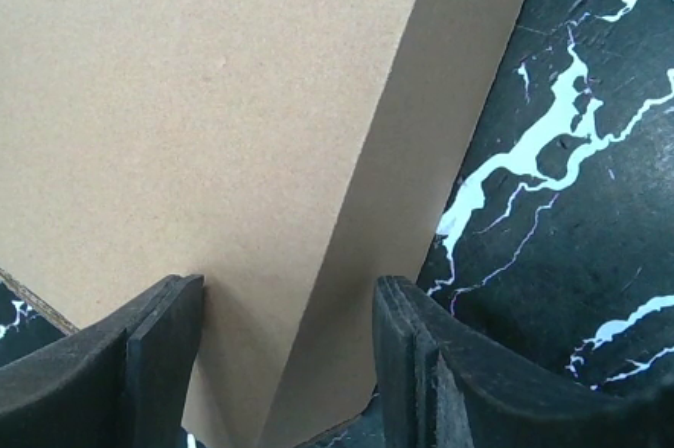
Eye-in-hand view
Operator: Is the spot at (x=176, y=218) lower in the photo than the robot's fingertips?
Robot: No
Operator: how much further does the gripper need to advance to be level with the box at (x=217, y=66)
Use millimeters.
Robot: 41 millimeters
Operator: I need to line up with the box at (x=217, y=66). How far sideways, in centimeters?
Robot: Left 1.5 centimeters
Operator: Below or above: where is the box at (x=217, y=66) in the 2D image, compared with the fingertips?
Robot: Above
